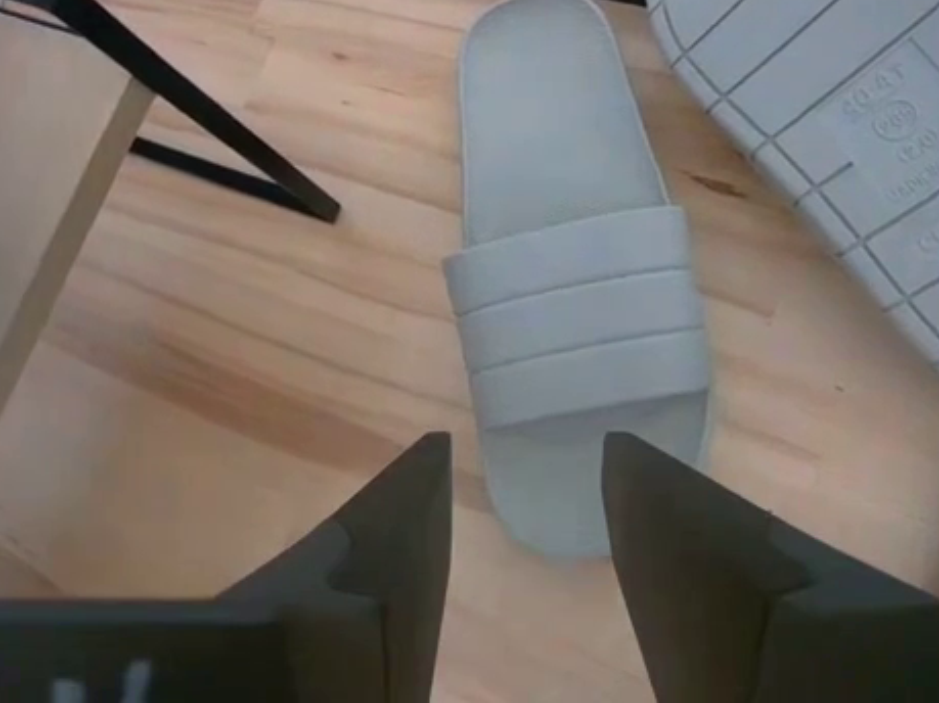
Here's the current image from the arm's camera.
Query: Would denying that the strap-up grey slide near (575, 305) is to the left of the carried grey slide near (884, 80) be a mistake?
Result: yes
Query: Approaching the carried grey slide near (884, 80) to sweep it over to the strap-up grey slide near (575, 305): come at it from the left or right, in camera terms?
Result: right
